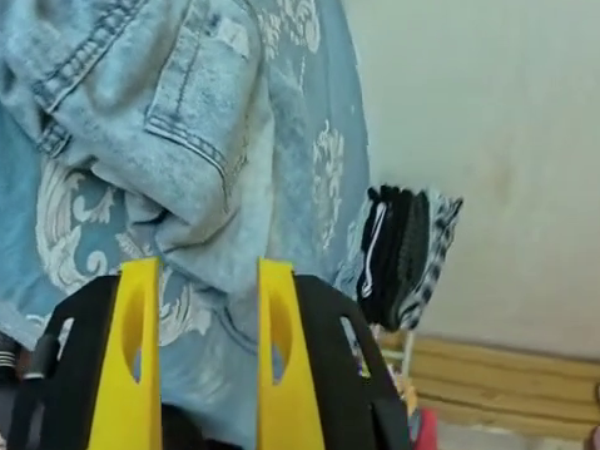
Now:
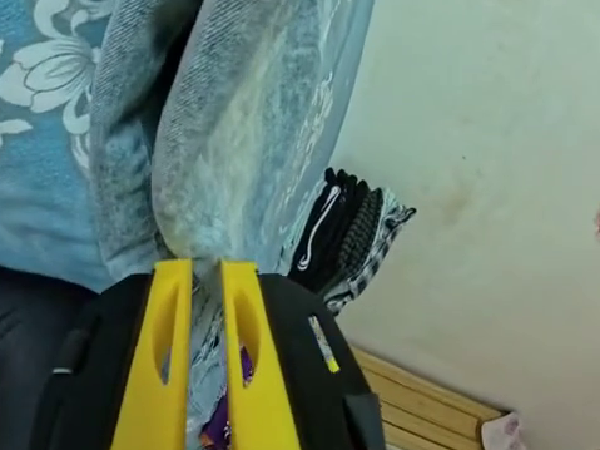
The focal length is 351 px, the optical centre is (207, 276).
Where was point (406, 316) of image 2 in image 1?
[495, 299]
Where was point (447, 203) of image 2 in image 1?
[494, 179]
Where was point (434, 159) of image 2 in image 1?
[464, 145]
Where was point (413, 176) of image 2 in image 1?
[454, 165]
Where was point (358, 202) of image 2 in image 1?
[405, 212]
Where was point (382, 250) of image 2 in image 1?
[439, 252]
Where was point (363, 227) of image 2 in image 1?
[415, 236]
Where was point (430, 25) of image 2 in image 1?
[408, 23]
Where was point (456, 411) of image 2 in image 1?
[572, 379]
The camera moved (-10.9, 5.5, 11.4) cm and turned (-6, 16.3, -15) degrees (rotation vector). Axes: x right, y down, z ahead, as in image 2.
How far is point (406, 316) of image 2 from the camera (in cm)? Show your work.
Same point in image 1: (495, 299)
Lens distortion: too large to triangulate
Depth by eye ~ 174.1 cm
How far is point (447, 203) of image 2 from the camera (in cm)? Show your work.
Same point in image 1: (494, 179)
Lens distortion: too large to triangulate
Depth by eye ~ 115.8 cm
